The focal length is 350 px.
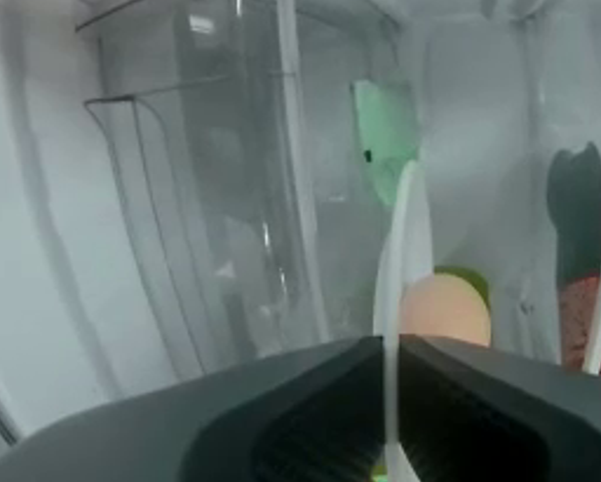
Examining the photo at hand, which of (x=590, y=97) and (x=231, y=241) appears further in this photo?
(x=590, y=97)

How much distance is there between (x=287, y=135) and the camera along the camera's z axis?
18.3cm

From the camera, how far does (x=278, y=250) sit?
213mm

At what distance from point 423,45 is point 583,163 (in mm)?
226

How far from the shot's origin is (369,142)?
26.5cm

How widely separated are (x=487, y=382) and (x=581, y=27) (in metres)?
0.420

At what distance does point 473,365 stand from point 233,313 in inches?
7.30

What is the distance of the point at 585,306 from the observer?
0.216m

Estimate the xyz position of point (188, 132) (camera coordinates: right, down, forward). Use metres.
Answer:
(-0.067, -0.060, 0.203)

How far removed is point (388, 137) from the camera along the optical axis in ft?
0.900

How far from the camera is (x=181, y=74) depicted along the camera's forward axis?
19.0cm

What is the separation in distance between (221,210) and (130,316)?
0.418 feet

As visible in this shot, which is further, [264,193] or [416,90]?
[416,90]

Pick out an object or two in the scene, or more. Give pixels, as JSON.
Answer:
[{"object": "plate", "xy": [400, 245]}]

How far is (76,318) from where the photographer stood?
0.775ft

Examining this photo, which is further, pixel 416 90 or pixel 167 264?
pixel 416 90

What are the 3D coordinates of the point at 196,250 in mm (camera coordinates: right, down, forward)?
(-67, 7, 236)

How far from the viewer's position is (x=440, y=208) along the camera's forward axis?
1.420 feet
